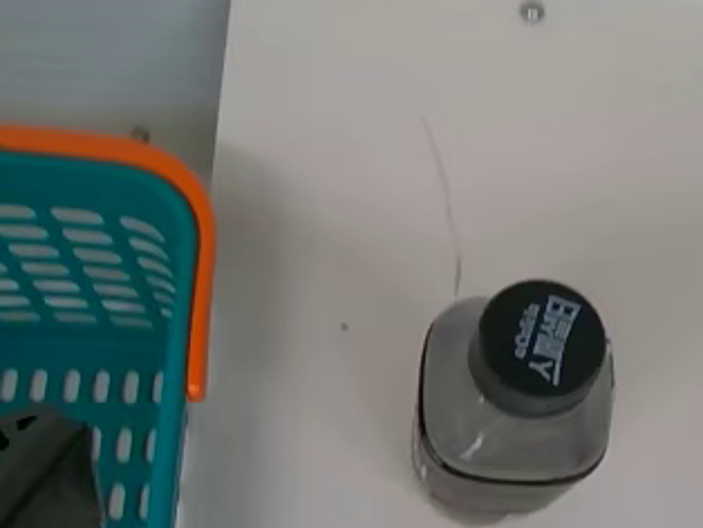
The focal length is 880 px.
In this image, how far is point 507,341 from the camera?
0.823 ft

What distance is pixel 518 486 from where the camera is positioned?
11.18 inches

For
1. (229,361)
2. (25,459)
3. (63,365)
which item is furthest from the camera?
(63,365)

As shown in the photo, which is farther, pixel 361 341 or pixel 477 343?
pixel 361 341

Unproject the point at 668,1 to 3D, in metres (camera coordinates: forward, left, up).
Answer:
(0.514, -0.188, 0.156)

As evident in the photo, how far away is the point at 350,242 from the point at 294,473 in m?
0.120

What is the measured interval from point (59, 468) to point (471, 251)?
0.355 meters

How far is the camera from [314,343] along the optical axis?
1.403ft

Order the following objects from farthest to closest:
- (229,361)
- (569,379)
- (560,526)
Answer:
1. (229,361)
2. (560,526)
3. (569,379)

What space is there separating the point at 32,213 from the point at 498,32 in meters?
0.267

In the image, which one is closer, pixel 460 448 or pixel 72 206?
pixel 460 448

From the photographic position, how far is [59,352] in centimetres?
57.6

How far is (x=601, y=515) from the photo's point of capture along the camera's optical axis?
15.29 inches

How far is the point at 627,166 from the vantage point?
0.468 m

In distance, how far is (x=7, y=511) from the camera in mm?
96

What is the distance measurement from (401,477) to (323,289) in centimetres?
10.2

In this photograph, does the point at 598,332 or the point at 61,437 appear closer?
the point at 61,437

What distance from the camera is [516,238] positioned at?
17.72 inches

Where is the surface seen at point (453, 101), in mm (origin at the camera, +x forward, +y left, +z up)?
(485, -57, 88)

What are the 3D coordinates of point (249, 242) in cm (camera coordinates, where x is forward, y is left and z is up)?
(45.1, 4.9, 1.0)

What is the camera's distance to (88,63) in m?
0.603

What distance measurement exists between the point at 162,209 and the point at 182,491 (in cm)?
12.9

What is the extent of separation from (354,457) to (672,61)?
0.292m
